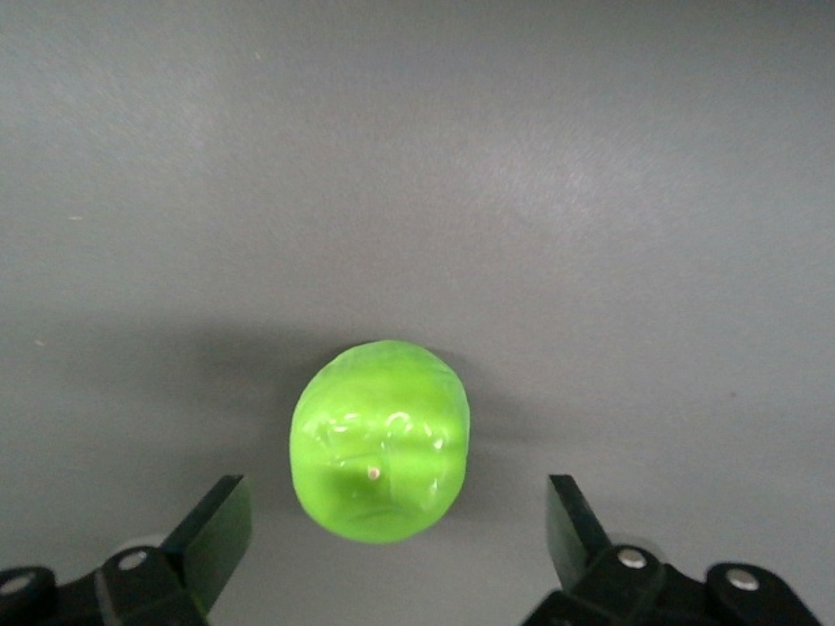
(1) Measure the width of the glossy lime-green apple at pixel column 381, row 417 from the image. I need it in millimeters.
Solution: Maybe 65 millimeters.
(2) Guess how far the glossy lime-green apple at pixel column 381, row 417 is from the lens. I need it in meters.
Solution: The camera is 0.177 meters from the glossy lime-green apple at pixel column 381, row 417.
